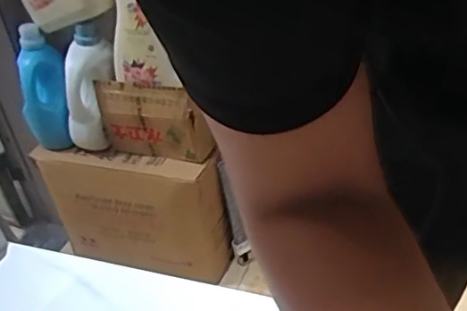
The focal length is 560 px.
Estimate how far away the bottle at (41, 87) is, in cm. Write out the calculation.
Edges: (35, 24), (49, 150)
True span ≈ 31.6 cm
Span in the image = √((49 − 35)² + (150 − 24)²) = 127 px
Distance = focal length × true span / span in the image = 560 × 31.6 / 127 = 139.3 cm
